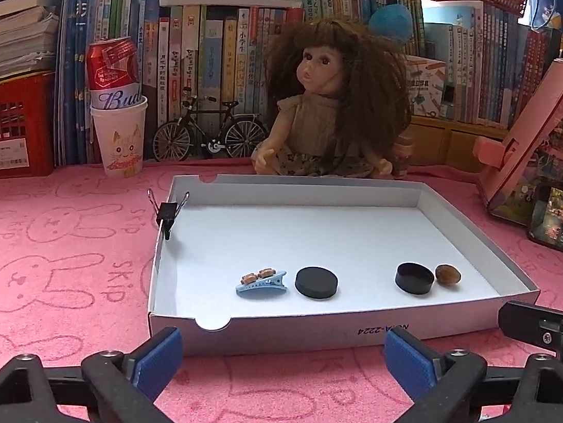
Q1. After mirroring the image left-to-right, would the black disc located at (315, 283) sit to the right or left of the black binder clip?
[1] left
[2] right
A1. [1]

Q2. If a laser pointer's dot moved from the brown nut located at (447, 276) to the black disc on a screen displaying this picture, would it travel left or right?
[1] left
[2] right
A2. [1]

Q3. If the black binder clip were dragged vertically to the bottom of the photo, would the bottom-left quarter contain it?
[1] no
[2] yes
A3. [2]

Q4. Would pulling the brown nut located at (447, 276) to the right bring it closer to the centre of the photo?
[1] yes
[2] no
A4. [2]

